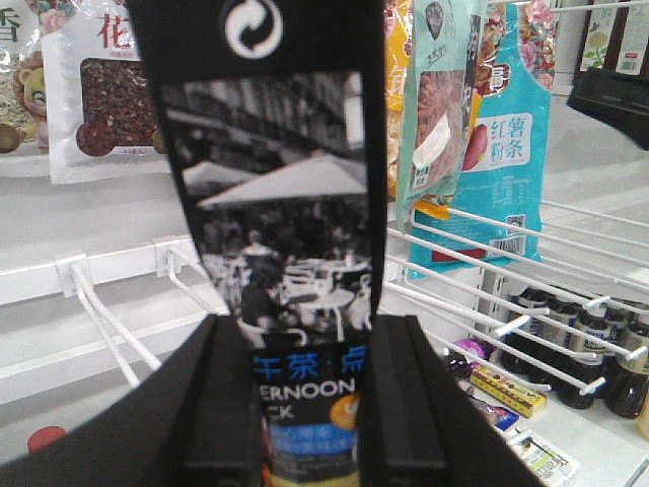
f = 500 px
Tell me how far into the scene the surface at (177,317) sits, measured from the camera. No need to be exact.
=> 0.56 meters
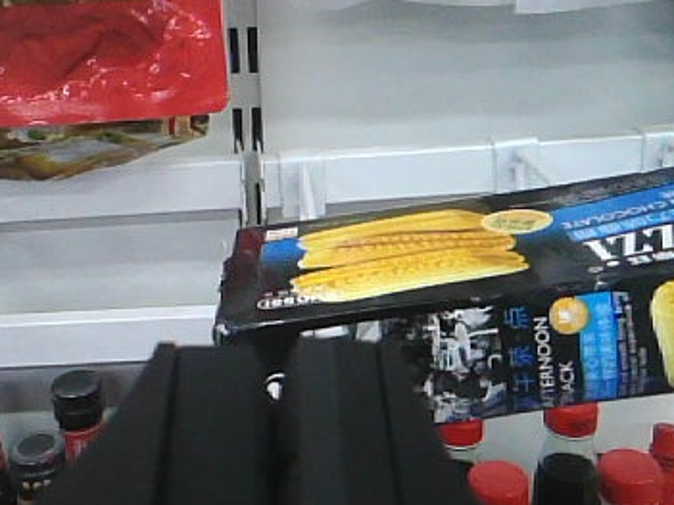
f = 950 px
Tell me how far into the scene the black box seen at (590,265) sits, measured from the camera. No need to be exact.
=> 0.26 meters
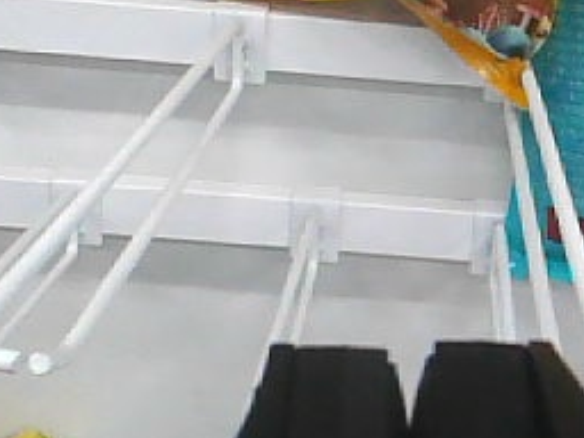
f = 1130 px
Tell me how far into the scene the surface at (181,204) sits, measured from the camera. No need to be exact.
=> 0.59 meters
